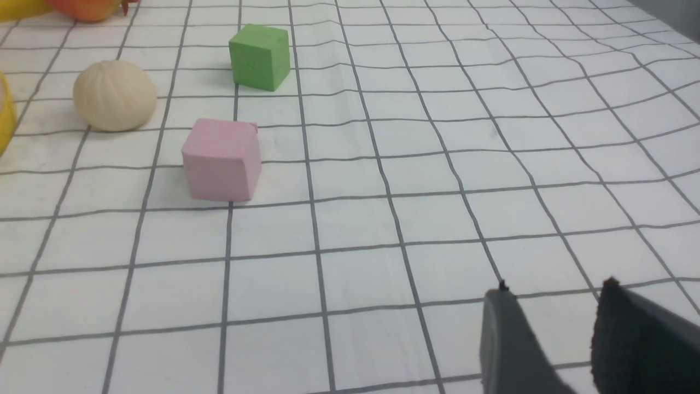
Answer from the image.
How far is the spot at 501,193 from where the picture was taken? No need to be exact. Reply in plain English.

In camera coordinates, the spot at 501,193 has a depth of 0.31m.

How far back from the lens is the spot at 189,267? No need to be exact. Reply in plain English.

In this image, the depth of the spot at 189,267 is roughly 0.26m.

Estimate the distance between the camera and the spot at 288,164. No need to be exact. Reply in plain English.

In this image, the depth of the spot at 288,164 is roughly 0.33m.

